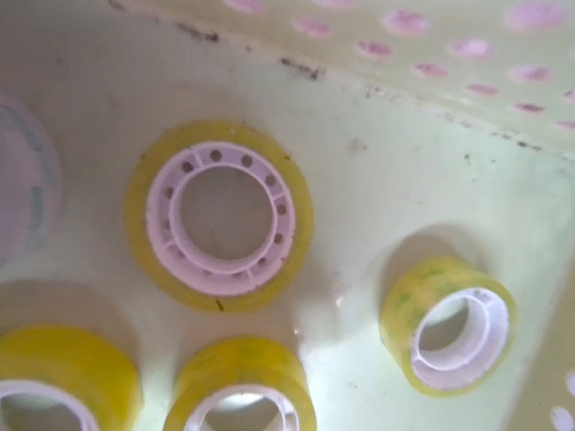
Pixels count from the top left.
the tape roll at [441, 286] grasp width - 4.5 centimetres
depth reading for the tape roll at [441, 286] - 10.9 centimetres
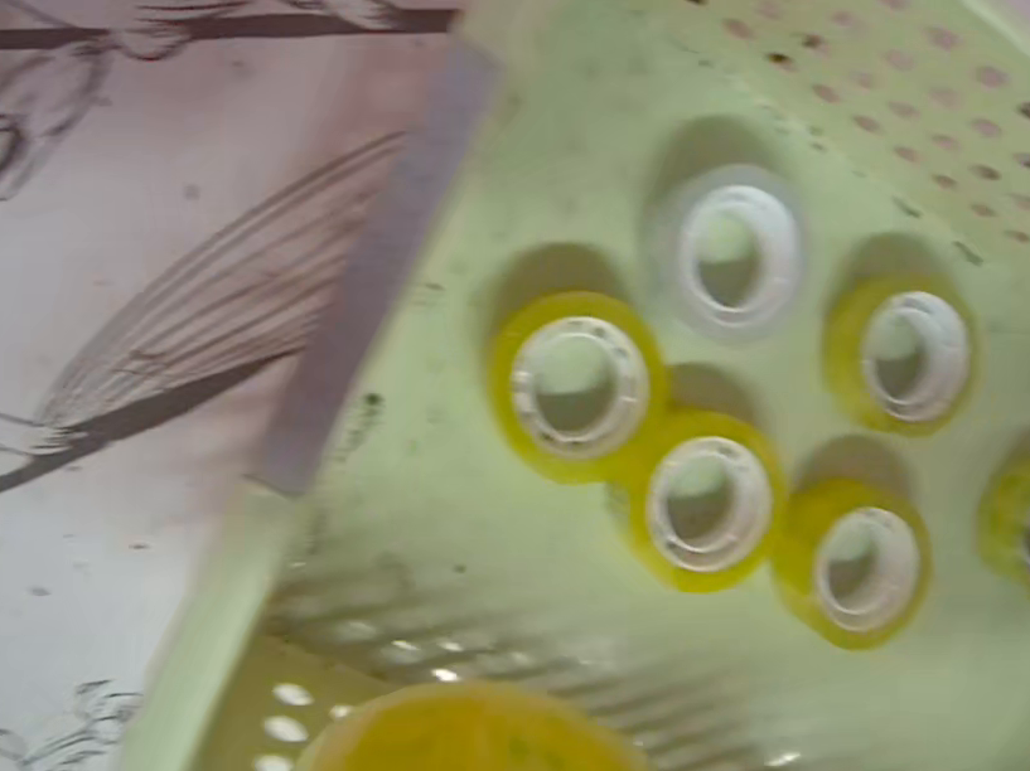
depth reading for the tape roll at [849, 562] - 27.4 centimetres
